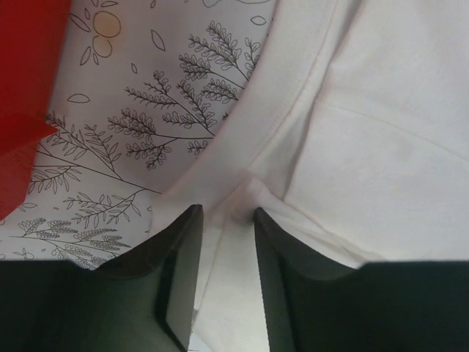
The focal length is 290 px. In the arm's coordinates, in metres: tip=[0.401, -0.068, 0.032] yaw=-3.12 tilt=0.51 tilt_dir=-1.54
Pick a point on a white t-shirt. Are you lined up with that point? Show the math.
White t-shirt: at (344, 137)
Spot straight below the gripper: (226, 201)
Error right in the image ≈ 0.060 m
Error up in the image ≈ 0.038 m
Image right, in the arm's axes = (cos(yaw), sin(yaw)) = (cos(-3.12), sin(-3.12)) = (-1.000, -0.022)
Image up, in the arm's axes = (-sin(yaw), cos(yaw)) = (0.022, -1.000)
Move = error right × image right + error up × image up = 0.060 × (-1.000, -0.022) + 0.038 × (0.022, -1.000) = (-0.059, -0.039) m
Goal = tip + move = (0.401, -0.068) + (-0.059, -0.039) = (0.342, -0.107) m
Length of the move = √((-0.059)² + (-0.039)²) = 0.071 m
Lined up (within 0.02 m)? 0.071 ≥ 0.02, so no
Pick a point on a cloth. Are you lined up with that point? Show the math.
Cloth: at (154, 75)
Spot straight below the gripper: (226, 201)
Error right in the image ≈ -0.036 m
Error up in the image ≈ 0.067 m
Image right, in the arm's axes = (cos(yaw), sin(yaw)) = (cos(-3.12), sin(-3.12)) = (-1.000, -0.022)
Image up, in the arm's axes = (-sin(yaw), cos(yaw)) = (0.022, -1.000)
Move = error right × image right + error up × image up = -0.036 × (-1.000, -0.022) + 0.067 × (0.022, -1.000) = (0.037, -0.066) m
Goal = tip + move = (0.401, -0.068) + (0.037, -0.066) = (0.438, -0.134) m
Length of the move = √(0.037² + (-0.066)²) = 0.076 m
Lined up (within 0.02 m)? 0.076 ≥ 0.02, so no
